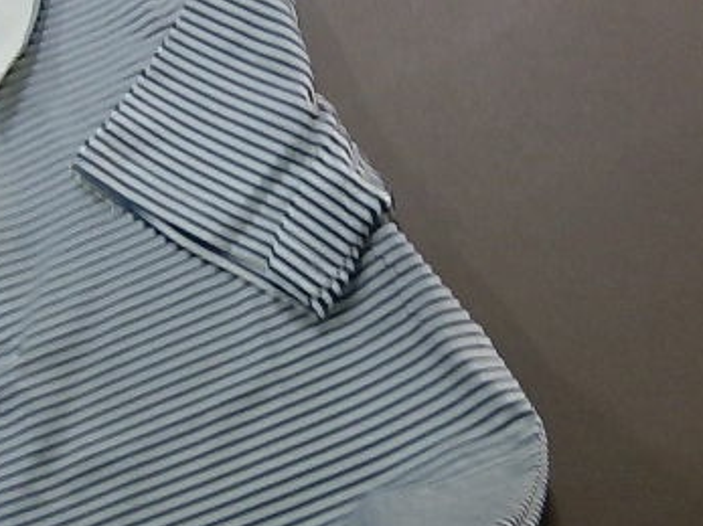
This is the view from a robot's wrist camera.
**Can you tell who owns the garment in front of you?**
No, I can't tell from the photo who owns it.

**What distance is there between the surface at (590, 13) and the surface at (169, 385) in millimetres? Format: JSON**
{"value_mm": 274}

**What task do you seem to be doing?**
I seem to be folding or laying out a piece of clothing.

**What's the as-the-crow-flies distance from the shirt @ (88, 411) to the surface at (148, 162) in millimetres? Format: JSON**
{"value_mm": 131}

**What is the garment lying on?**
A plain brownish-grey surface

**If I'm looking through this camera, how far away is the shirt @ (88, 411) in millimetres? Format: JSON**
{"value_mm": 454}

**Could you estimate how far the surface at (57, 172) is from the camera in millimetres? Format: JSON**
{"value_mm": 497}

